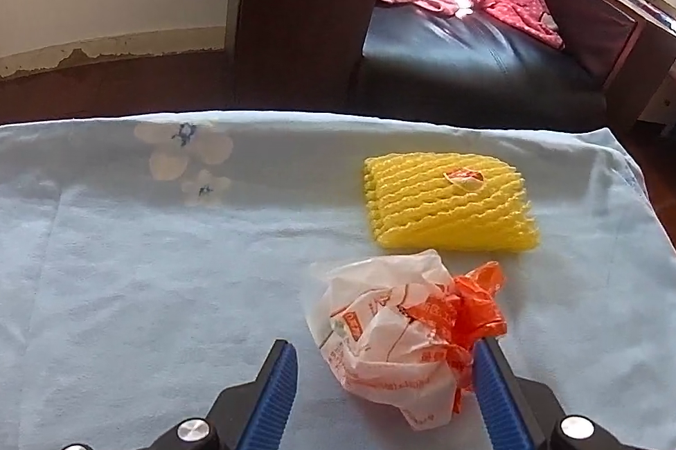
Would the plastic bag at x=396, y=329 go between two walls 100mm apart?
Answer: yes
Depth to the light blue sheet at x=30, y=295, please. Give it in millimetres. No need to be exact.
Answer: around 126mm
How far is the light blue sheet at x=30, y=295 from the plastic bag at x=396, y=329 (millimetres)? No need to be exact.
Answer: around 145mm
